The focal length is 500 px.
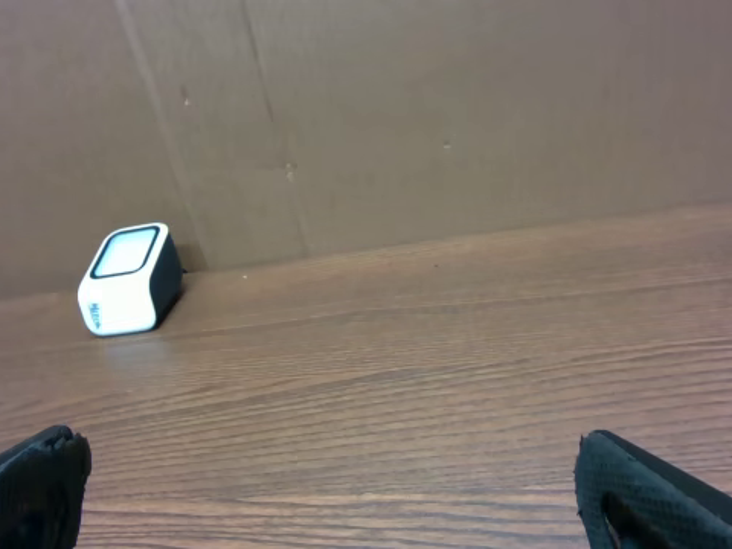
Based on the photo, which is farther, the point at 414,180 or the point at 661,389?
the point at 414,180

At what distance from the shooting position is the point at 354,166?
0.599 m

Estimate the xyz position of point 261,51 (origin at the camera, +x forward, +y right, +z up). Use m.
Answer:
(0.549, -0.118, 0.252)

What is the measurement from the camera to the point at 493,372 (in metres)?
0.386

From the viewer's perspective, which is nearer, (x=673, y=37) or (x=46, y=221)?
(x=673, y=37)

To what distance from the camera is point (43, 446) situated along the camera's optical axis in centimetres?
8.0

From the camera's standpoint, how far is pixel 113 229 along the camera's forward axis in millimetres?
673

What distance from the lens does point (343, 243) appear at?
0.645 m

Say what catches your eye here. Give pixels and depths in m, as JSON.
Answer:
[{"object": "scanner", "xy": [130, 282], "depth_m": 0.534}]

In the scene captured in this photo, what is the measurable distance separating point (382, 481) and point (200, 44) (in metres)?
0.500

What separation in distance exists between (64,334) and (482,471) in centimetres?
52.1

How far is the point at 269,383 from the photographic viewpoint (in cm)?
42.5

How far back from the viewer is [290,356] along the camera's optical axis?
0.455 metres

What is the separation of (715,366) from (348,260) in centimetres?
39.0

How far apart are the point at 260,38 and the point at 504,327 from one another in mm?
404

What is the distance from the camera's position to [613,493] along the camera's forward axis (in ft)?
0.277

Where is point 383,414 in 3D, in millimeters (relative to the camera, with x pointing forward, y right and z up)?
(367, 13, -103)

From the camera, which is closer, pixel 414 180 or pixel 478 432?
pixel 478 432
